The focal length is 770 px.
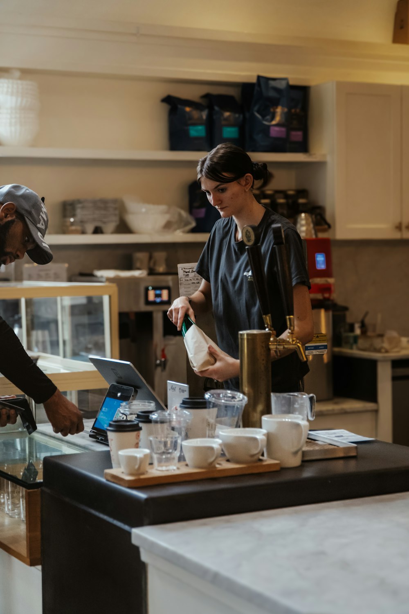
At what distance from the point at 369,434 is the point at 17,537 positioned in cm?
279

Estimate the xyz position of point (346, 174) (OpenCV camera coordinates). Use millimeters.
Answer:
(870, -810, 4707)

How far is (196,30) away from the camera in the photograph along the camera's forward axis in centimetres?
451

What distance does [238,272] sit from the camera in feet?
7.36

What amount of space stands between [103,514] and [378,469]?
569mm

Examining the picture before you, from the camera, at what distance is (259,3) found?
477cm

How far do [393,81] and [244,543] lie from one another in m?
4.46

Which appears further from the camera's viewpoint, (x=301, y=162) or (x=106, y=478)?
(x=301, y=162)

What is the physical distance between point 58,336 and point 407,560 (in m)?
2.55

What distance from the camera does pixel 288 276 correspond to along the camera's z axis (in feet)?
5.33

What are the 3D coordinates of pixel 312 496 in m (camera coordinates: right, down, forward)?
(0.21, 0.37, 1.50)

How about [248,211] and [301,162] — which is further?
[301,162]

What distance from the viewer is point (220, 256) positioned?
235cm

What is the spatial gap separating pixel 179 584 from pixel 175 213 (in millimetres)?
3371

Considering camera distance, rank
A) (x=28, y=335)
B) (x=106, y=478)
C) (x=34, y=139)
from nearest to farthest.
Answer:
(x=106, y=478) < (x=28, y=335) < (x=34, y=139)

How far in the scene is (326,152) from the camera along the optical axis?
15.5 ft

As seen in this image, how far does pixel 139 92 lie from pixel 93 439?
290 cm

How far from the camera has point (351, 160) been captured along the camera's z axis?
15.5 feet

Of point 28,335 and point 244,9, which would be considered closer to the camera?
point 28,335

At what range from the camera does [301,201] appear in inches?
187

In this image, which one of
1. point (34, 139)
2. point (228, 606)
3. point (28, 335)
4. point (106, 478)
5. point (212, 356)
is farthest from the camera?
point (34, 139)

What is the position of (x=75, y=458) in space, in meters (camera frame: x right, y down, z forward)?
(-0.29, 0.33, 1.69)

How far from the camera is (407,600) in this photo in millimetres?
1019
